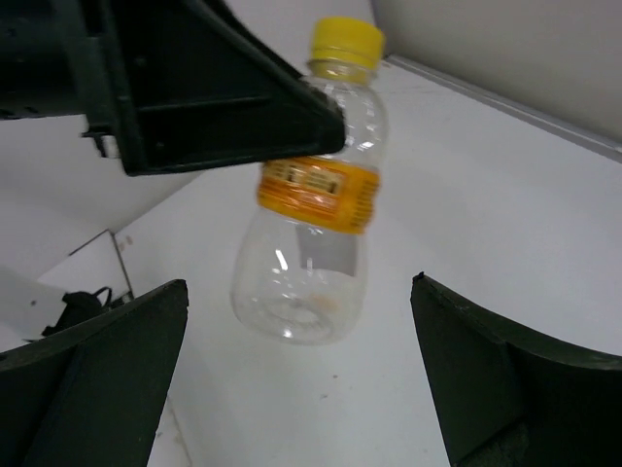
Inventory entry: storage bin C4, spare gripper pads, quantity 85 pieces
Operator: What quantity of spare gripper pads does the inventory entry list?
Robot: The entry lists 85 pieces.
Operator: I want to know how far the bottle at (x=316, y=223) is from the camera.
Robot: Around 6.7in.
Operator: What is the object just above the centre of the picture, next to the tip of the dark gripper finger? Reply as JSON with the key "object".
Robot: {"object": "bottle"}
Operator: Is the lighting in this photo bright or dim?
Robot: Fairly dim
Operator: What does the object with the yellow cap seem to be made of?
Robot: It seems to be made of clear plastic.
Operator: Find which of the spot at pixel (x=431, y=30) and the spot at pixel (x=493, y=208) lies farther from the camera.
Robot: The spot at pixel (x=431, y=30).
Operator: What's the camera depth reading for the spot at pixel (x=459, y=253)?
Robot: Around 20.6in.
Operator: Does the camera see the spot at pixel (x=465, y=418) from a shorter distance than the spot at pixel (x=354, y=336)?
Robot: Yes.
